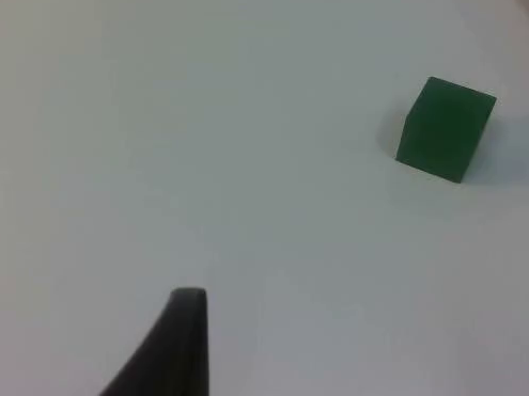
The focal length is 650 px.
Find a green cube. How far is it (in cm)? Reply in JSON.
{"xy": [448, 117], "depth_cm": 46.1}
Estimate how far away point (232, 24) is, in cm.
61.3
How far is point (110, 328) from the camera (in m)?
0.421
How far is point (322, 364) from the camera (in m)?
0.401
